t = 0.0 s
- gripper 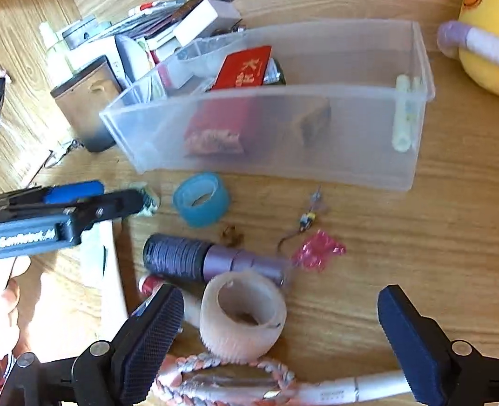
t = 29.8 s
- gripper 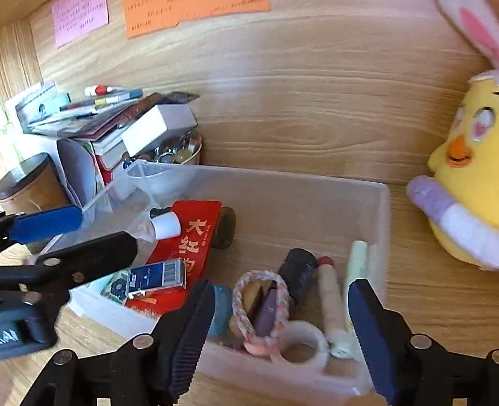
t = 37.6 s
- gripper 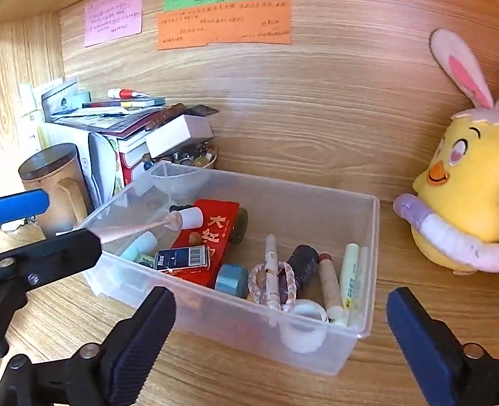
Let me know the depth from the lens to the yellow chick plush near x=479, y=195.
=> Estimated at 0.192 m.
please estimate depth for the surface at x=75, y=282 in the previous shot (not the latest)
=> 0.100 m or so.
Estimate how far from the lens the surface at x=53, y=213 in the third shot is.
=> It's about 0.304 m away.
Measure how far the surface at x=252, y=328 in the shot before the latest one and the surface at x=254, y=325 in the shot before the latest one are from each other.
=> About 0.010 m, straight-line.
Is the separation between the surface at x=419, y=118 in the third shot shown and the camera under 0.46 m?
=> Yes.
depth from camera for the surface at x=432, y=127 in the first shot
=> The surface at x=432, y=127 in the first shot sits about 0.198 m away.
